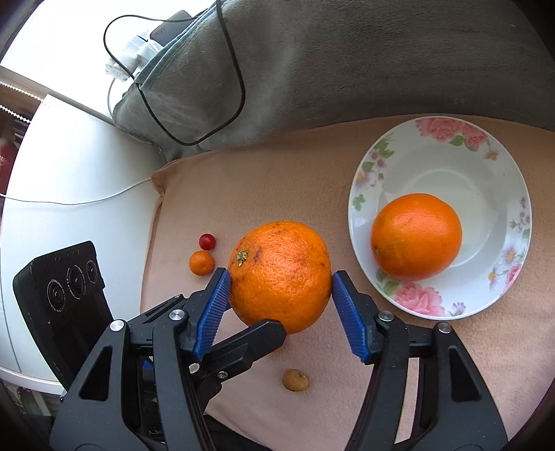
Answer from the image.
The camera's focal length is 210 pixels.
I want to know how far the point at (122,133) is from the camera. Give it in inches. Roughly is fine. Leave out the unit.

13

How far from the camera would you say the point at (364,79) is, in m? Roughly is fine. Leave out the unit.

0.14

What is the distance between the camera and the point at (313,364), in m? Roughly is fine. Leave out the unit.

0.18

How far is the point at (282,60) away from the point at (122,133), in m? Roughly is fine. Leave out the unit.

0.38

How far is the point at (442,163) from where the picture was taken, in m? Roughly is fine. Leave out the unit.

0.15

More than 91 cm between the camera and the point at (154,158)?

No.

